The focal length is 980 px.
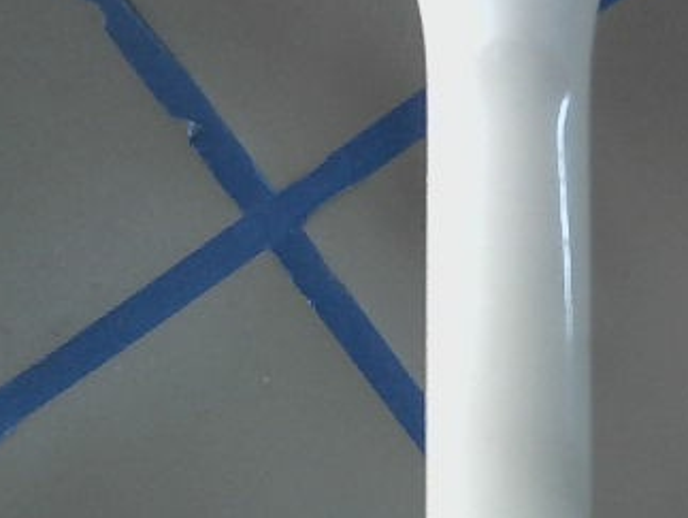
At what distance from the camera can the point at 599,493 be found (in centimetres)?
27.0

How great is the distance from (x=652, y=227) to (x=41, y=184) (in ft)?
0.509

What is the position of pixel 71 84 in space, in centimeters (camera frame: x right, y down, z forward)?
(-6.4, -4.1, 24.4)

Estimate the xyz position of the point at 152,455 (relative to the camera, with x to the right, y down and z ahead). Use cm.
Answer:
(-5.0, 5.2, 26.4)

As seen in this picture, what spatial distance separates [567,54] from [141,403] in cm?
16.2

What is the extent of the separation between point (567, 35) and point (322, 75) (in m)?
0.111

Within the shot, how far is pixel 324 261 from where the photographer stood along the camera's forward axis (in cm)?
25.4

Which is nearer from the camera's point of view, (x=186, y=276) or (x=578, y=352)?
(x=578, y=352)

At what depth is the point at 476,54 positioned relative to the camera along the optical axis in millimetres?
141

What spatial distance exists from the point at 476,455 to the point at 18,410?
0.531 ft

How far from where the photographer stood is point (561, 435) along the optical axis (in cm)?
13.5

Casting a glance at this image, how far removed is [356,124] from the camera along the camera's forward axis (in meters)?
0.247

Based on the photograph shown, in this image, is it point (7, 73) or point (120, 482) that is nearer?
point (7, 73)

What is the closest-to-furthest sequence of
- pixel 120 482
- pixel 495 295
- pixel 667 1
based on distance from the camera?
pixel 495 295, pixel 667 1, pixel 120 482

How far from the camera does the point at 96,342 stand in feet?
0.845

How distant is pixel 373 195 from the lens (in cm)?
25.1

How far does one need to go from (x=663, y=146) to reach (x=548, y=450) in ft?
0.460

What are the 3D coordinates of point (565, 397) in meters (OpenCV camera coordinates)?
(0.031, 0.019, 0.135)

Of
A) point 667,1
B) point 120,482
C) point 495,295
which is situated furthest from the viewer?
point 120,482

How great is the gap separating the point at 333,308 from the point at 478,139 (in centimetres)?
12.2

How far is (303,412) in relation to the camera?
0.862 feet

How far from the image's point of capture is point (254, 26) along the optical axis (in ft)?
0.793
